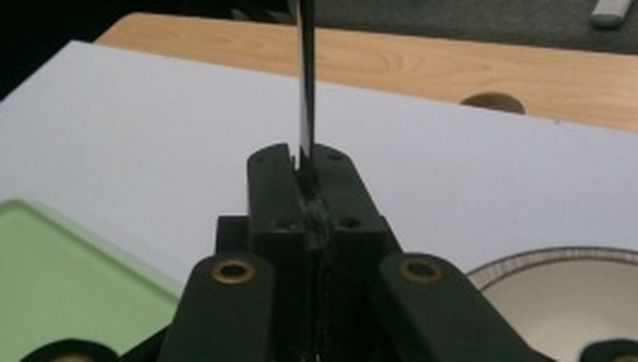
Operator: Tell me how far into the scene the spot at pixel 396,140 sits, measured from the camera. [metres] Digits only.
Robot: 0.39
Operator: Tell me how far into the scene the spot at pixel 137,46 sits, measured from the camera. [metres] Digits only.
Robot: 0.65
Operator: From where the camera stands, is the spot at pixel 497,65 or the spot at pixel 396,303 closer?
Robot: spot at pixel 396,303
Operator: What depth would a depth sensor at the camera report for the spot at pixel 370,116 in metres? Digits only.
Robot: 0.42
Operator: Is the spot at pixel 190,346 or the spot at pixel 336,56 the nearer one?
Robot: spot at pixel 190,346
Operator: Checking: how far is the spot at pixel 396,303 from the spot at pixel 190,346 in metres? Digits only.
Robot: 0.03
